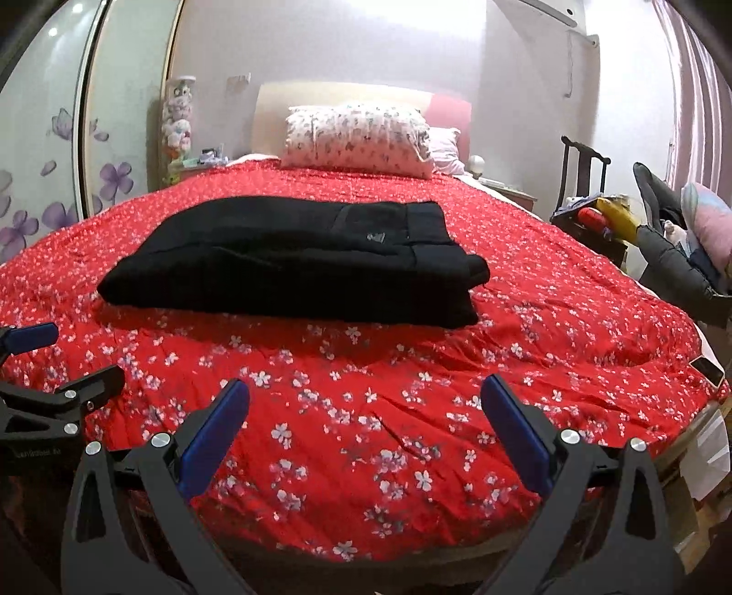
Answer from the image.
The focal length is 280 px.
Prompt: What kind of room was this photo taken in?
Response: It was taken in a bedroom.

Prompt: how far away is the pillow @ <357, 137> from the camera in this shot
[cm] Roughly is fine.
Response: 106 cm

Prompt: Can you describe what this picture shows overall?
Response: A bedroom with a large bed covered in a red sheet with small white flowers, with a folded black garment lying on it. Pillows rest against the headboard, and a dark wooden chair and a seat piled with things stand on the right. Black gripper fingers with blue pads show at the bottom and left edge.

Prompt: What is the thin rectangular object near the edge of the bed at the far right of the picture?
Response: A smartphone

